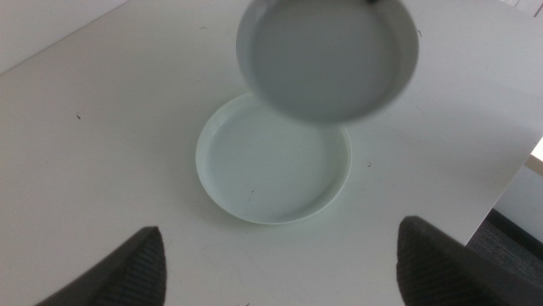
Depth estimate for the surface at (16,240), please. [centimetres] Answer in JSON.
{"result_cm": 43.2}
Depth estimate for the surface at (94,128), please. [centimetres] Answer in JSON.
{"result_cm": 52.2}
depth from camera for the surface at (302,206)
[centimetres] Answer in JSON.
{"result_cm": 44.5}
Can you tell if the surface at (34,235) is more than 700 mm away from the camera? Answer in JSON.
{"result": false}
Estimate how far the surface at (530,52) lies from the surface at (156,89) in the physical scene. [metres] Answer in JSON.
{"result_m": 0.563}
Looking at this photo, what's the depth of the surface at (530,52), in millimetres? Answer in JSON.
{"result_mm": 582}
